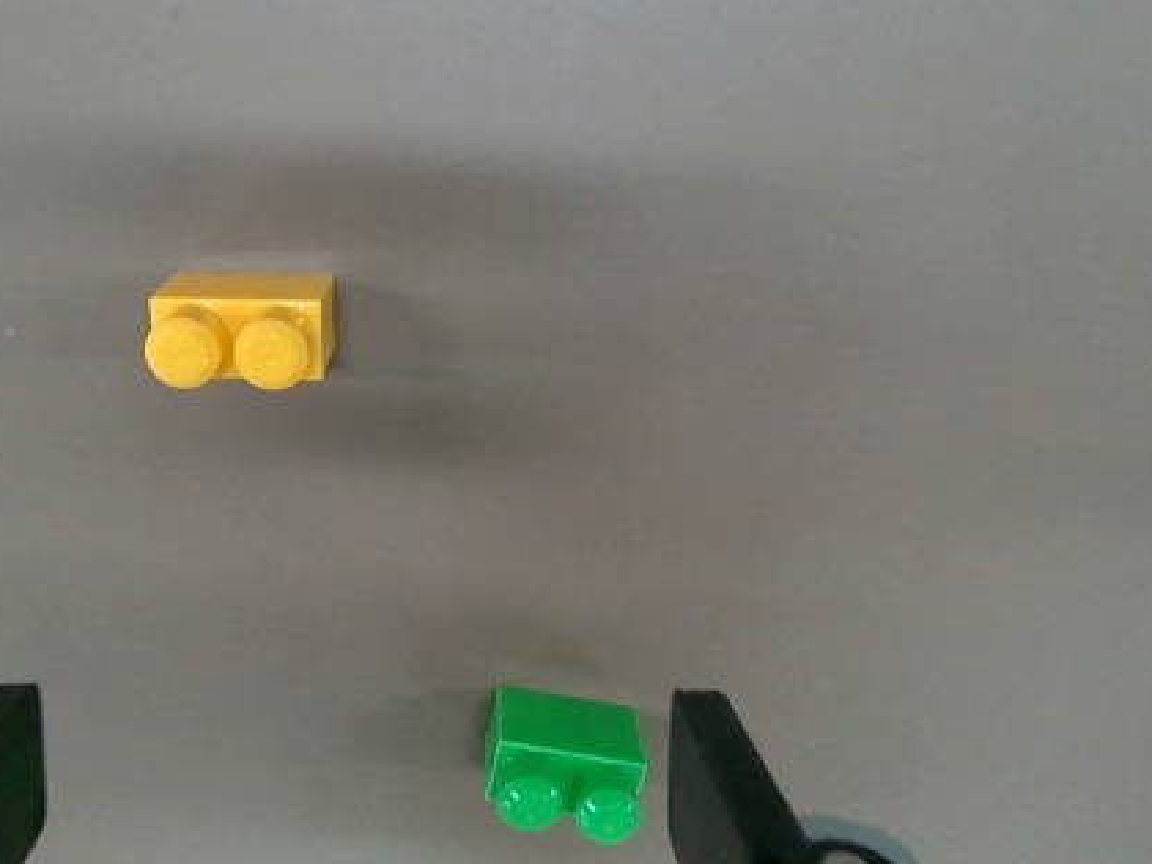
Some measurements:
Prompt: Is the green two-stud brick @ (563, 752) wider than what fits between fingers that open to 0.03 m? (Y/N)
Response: Y

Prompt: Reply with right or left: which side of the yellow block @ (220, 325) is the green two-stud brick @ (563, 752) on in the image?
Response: right

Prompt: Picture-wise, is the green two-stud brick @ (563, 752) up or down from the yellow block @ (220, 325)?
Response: down

